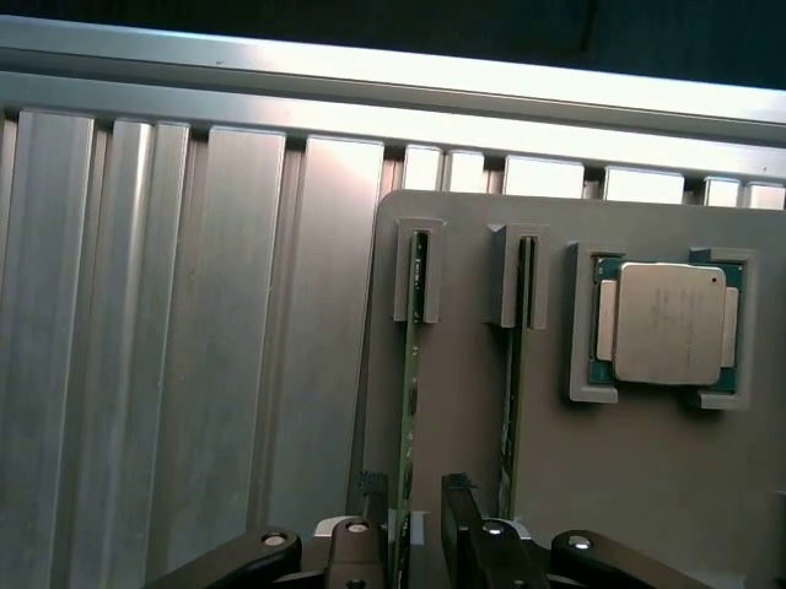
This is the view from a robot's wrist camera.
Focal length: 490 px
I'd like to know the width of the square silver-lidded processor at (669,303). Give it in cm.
3.7 cm

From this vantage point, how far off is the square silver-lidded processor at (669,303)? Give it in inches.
6.6 in

